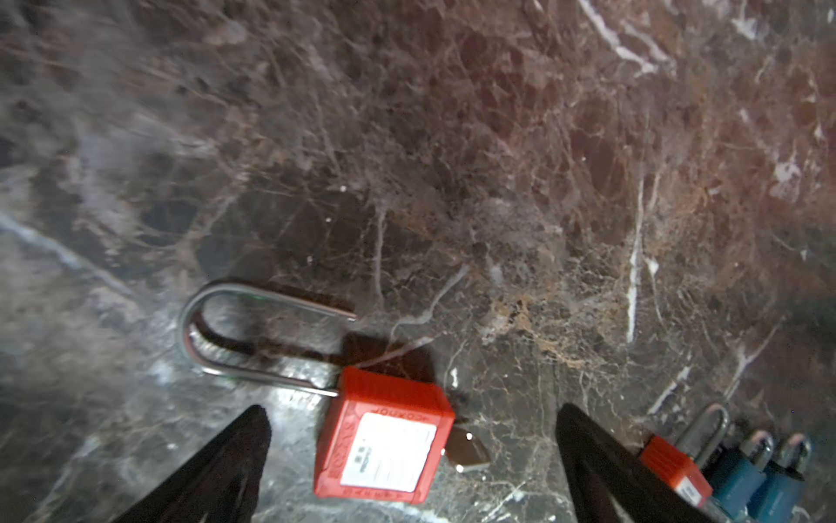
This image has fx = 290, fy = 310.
If a push sent the key @ [469, 448] sliding toward the steel shackle, which direction would it head from the camera's viewpoint, right or left?
Answer: Left.
If the camera image were flipped horizontally, on which side of the steel shackle would the key @ [469, 448] appear, left or right?
Answer: Left.
